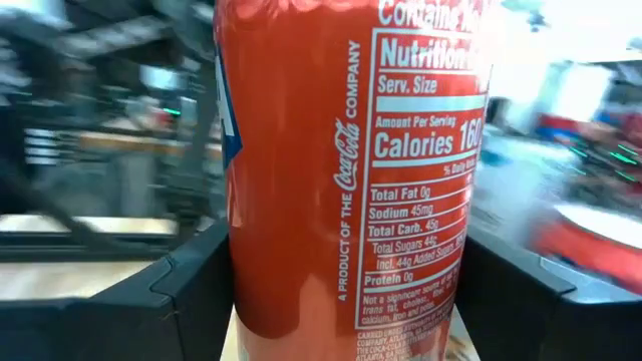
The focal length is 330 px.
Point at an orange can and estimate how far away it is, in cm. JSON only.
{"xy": [353, 75], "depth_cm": 5.5}
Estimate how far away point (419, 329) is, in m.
0.075
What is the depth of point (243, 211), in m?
0.071
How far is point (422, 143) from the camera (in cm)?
6.0
